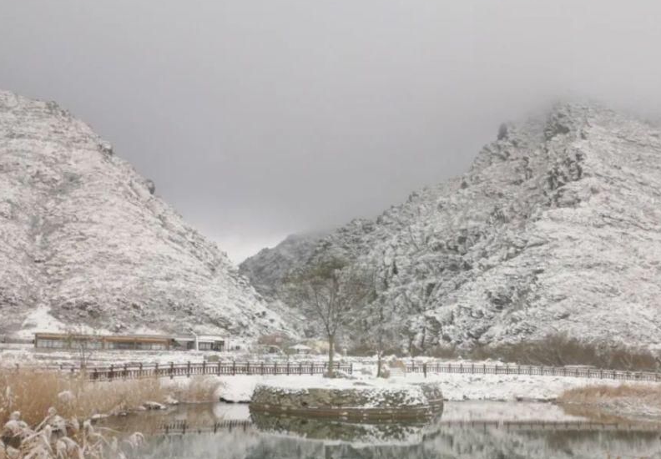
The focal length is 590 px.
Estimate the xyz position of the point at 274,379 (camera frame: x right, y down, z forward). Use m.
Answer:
(-3.07, 8.36, 32.56)

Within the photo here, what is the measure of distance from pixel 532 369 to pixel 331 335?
26569mm

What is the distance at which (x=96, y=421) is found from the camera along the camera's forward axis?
20.9 metres

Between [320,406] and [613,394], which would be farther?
[613,394]

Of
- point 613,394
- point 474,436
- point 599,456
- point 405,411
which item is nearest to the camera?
point 599,456

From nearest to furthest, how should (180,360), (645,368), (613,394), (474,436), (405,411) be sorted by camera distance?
(474,436) → (405,411) → (613,394) → (180,360) → (645,368)

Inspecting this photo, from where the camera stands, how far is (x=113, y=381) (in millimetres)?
30144

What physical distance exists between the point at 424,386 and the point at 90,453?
2819 centimetres

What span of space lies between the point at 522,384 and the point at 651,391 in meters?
9.76

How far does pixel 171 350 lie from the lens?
70288 millimetres

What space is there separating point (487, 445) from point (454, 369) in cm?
3330

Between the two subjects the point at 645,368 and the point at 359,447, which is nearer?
the point at 359,447

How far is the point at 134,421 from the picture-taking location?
2491 cm

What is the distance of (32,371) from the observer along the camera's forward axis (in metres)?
18.9

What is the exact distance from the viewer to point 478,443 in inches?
914

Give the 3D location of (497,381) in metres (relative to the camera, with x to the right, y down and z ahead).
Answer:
(13.80, 12.65, 47.61)

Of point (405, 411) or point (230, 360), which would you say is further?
point (230, 360)

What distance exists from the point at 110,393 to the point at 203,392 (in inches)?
389

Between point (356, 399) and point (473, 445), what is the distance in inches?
301

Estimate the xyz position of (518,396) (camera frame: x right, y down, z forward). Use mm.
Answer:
(14754, 13148, 44913)

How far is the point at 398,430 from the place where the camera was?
2568cm

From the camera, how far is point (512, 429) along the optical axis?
91.1 ft

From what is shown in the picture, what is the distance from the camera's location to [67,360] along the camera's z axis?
44608mm
